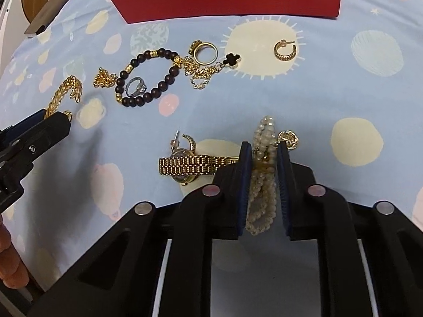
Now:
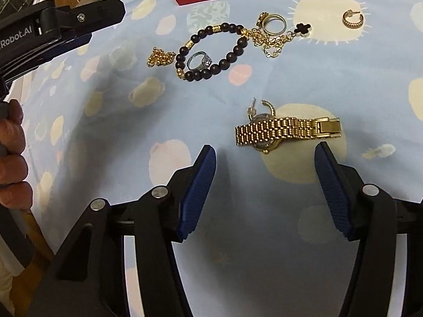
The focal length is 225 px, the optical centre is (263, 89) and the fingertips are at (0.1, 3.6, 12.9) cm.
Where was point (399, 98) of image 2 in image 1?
[320, 139]
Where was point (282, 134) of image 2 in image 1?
[195, 171]
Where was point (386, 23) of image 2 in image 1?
[321, 54]
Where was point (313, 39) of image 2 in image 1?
[240, 72]
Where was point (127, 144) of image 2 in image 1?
[73, 163]
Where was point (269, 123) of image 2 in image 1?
[184, 159]
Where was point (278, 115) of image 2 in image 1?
[197, 150]
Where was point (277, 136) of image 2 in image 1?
[191, 172]
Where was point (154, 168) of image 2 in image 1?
[95, 189]
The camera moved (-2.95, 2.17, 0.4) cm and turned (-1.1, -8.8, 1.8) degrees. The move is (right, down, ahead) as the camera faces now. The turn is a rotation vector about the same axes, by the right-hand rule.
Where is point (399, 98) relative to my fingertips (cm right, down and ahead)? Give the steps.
Match in image 1: (320, 139)
Lens distortion: too large to triangulate
Depth by eye ≈ 12.4 cm
Right of the camera ≈ 8.6 cm
Down from the camera ≈ 0.6 cm
Offset = (right, down, depth) − fingertips = (8.6, 0.6, 12.4) − (0.1, 3.6, 12.9) = (8.5, -3.0, -0.5) cm
Would closing now pinch that exact spot? no
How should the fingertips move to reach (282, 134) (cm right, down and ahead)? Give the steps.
Match in image 1: (195, 171)
Lens distortion: too large to triangulate
Depth by eye ≈ 12.5 cm
Right of the camera = (x − centre x) × depth / focal length = (282 − 263) × 12.5 / 225 = 1.1 cm
Down from the camera = (y − centre y) × depth / focal length = (134 − 89) × 12.5 / 225 = 2.5 cm
Offset = (right, down, depth) − fingertips = (1.1, 2.5, 12.5) − (0.1, 3.6, 12.9) = (1.0, -1.1, -0.4) cm
Would closing now pinch that exact spot? maybe
